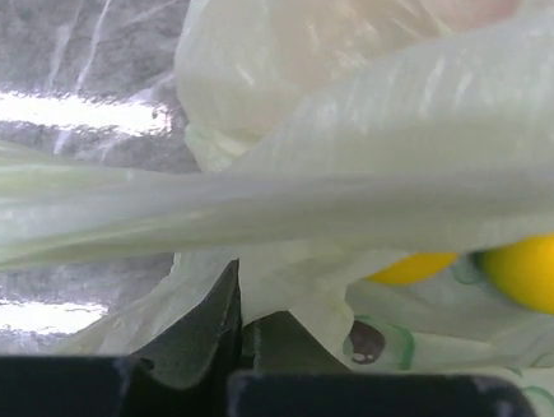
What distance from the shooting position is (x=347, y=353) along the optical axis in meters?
0.236

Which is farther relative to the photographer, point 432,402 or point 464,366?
point 464,366

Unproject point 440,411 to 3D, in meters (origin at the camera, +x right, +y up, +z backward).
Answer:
(0.010, -0.013, -0.032)

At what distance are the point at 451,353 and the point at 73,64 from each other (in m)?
0.221

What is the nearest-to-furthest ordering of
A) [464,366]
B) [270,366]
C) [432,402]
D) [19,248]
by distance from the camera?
[432,402] → [270,366] → [19,248] → [464,366]

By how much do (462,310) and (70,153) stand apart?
0.652 feet

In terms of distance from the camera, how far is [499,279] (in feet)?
0.769

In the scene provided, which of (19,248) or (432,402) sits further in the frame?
(19,248)

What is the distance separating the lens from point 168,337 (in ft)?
0.294

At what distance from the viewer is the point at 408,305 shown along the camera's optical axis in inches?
9.52

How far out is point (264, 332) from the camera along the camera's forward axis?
0.092 metres

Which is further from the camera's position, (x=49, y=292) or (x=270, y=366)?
(x=49, y=292)

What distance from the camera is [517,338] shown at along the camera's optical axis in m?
0.249

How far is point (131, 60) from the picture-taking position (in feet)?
0.726

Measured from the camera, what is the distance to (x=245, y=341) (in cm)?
9.0

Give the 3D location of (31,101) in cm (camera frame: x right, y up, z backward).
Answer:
(-10.7, 4.6, -21.4)

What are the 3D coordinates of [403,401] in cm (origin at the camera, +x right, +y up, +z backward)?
(0.8, -1.2, -3.2)

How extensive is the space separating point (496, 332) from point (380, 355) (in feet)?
0.199

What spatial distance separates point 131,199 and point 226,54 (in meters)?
0.076

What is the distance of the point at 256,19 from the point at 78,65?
0.081 meters

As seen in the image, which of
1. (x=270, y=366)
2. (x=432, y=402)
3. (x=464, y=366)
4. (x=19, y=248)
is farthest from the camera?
(x=464, y=366)

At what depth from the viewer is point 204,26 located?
219mm

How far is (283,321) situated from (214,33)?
0.160 m
